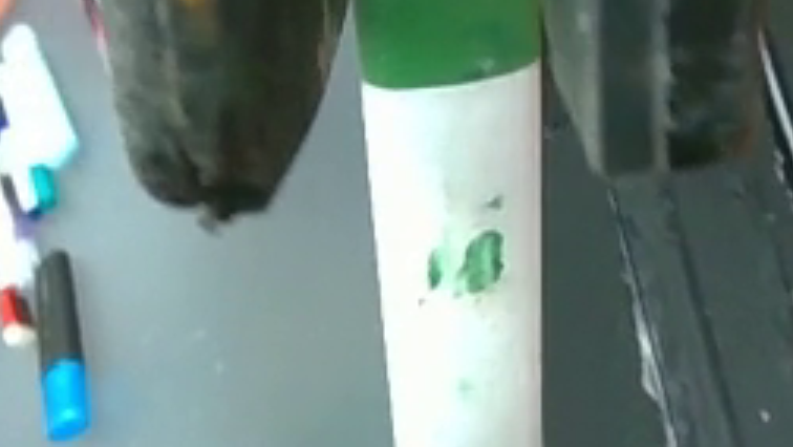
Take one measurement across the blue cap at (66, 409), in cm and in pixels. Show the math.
Actual size ≈ 3.9 cm
Edges: (61, 360), (69, 438)
Apparent size = √((69 - 61)² + (438 - 360)²) = 78 px
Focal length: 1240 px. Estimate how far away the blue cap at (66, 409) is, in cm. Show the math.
Depth = focal length × actual size / apparent size = 1240 × 3.9 / 78 = 62.0 cm
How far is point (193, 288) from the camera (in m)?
0.58
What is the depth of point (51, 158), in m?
0.67
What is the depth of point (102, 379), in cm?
60.5
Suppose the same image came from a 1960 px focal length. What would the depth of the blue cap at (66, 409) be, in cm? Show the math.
Depth = focal length × actual size / apparent size = 1960 × 3.9 / 78 = 98.0 cm
